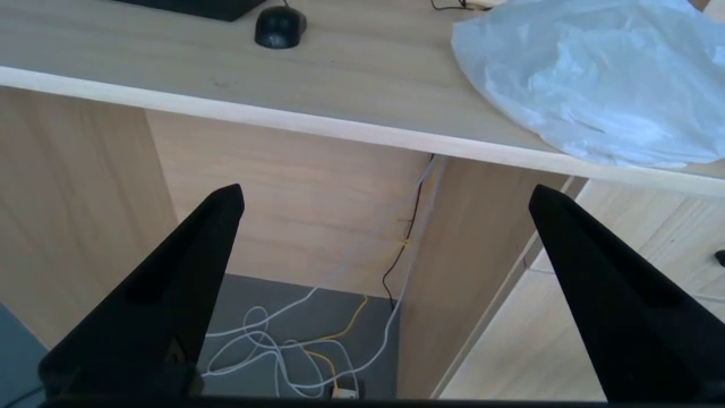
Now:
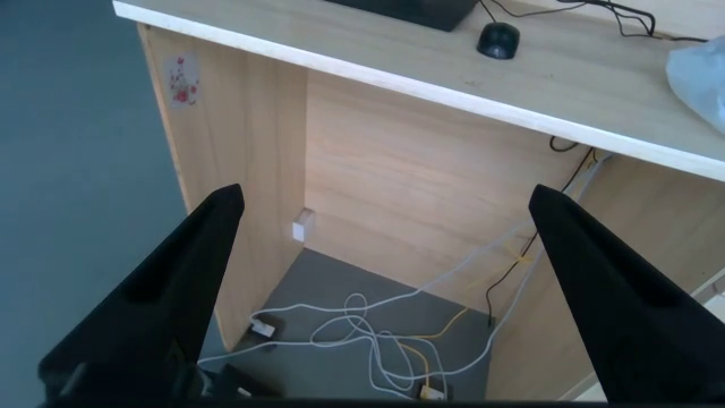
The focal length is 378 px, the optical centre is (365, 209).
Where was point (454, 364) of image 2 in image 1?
[363, 358]
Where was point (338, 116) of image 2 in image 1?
[183, 124]
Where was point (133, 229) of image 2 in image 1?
out of view
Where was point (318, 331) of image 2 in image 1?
[216, 358]
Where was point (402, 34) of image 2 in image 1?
[159, 30]
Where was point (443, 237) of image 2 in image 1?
[329, 233]
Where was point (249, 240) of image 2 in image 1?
[101, 279]
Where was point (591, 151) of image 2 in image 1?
hidden
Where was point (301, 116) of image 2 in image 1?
[140, 129]
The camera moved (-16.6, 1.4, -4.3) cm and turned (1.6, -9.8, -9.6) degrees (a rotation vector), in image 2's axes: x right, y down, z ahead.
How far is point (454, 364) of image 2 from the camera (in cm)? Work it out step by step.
Same point in image 1: (363, 358)
Lens distortion: small
With the camera's turn undone = (363, 358) rotated by (-1.6, 9.8, 9.6) degrees = (402, 375)
Disparity in x = 402 - 454 = -52 px
Pixels from centre = 402 - 365 = 37 px
Depth = (focal length * move right - pixels from centre * move ahead) / disparity = (378 * (-16.6) - 37 * (-4.3)) / (-52) = (-6274.8 - (-159.1)) / (-52) = -6115.7 / (-52) = 117.6 cm
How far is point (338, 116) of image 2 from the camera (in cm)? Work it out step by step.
Same point in image 1: (183, 124)
Lens distortion: small
With the camera's turn undone = (183, 124) rotated by (-1.6, 9.8, 9.6) degrees = (272, 118)
Disparity in x = 272 - 338 = -66 px
Pixels from centre = 272 - 365 = -93 px
Depth = (focal length * move right - pixels from centre * move ahead) / disparity = (378 * (-16.6) - (-93) * (-4.3)) / (-66) = (-6274.8 - 399.9) / (-66) = -6674.7 / (-66) = 101.1 cm
